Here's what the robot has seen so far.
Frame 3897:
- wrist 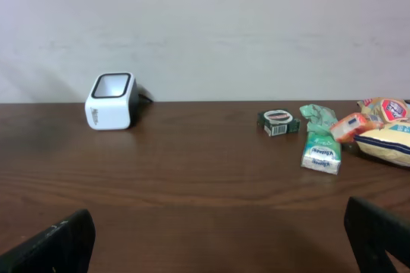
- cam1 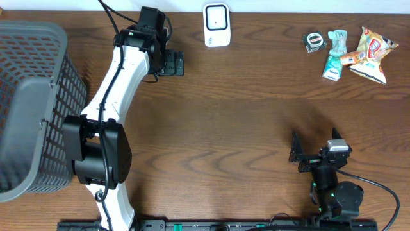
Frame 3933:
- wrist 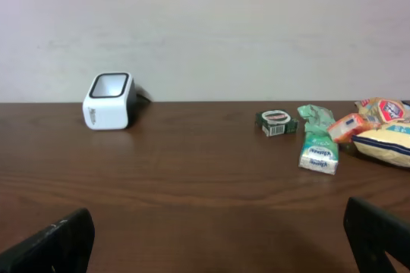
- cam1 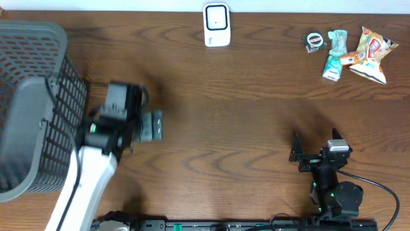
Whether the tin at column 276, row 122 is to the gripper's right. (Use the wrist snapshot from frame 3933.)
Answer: Yes
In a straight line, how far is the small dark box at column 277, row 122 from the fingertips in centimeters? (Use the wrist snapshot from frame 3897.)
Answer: 38.6 centimetres
